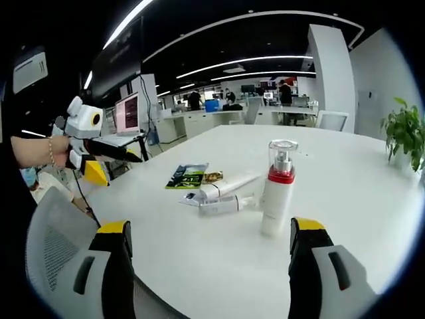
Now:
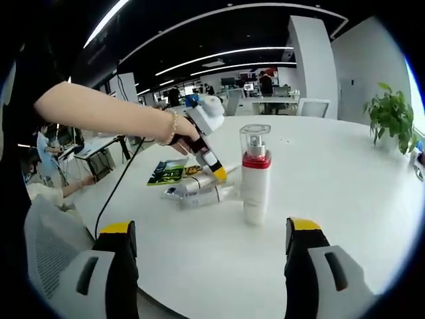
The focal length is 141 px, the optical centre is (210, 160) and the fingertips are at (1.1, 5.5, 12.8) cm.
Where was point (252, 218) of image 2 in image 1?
[270, 230]
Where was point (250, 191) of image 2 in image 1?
[271, 204]
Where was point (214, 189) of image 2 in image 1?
[235, 198]
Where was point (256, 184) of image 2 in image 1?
[278, 198]
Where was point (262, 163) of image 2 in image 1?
[287, 179]
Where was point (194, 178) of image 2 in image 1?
[214, 185]
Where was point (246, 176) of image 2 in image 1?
[269, 189]
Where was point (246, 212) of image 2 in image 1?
[265, 224]
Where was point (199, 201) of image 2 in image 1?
[219, 208]
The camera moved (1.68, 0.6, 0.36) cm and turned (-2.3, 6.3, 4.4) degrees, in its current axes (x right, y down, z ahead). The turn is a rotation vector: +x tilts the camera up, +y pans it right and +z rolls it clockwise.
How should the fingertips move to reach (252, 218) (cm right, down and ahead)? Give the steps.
Same point in image 1: (270, 230)
Lens distortion: too large to triangulate
Depth by eye ≈ 22.0 cm
Right of the camera ≈ 7.1 cm
Down from the camera ≈ 10.0 cm
From the fingertips = (right, down, depth) − fingertips = (7.1, 10.0, 22.0) − (1.1, 5.5, 12.8) = (6.0, 4.5, 9.2) cm
Between the fingers? no
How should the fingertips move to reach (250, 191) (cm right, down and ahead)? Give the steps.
Same point in image 1: (271, 204)
Lens distortion: small
Without the rotation = (271, 204) rotated by (2.3, -6.3, -4.4) degrees = (256, 192)
Shift in x = 256 − 250 = 6 px, too small to triangulate
Depth by eye ≈ 19.6 cm
Right of the camera ≈ 5.7 cm
Down from the camera ≈ 4.6 cm
From the fingertips = (right, down, depth) − fingertips = (5.7, 4.6, 19.6) − (1.1, 5.5, 12.8) = (4.6, -0.9, 6.8) cm
Between the fingers? no
